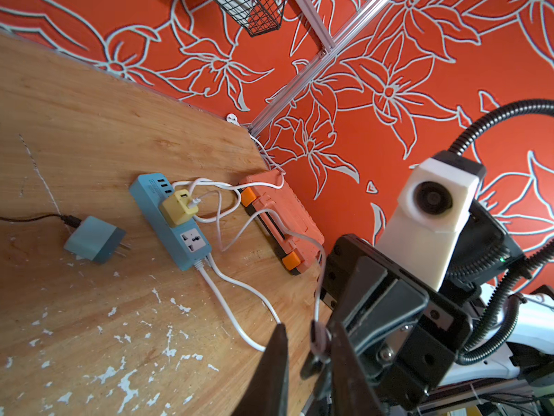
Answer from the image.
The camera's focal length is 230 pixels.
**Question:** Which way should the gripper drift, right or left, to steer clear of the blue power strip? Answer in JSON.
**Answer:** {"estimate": "right"}

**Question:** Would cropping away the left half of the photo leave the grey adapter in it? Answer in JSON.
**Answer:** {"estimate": "no"}

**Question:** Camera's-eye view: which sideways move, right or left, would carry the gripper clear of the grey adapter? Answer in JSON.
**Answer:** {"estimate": "right"}

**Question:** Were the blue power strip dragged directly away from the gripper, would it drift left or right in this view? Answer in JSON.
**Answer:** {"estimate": "left"}

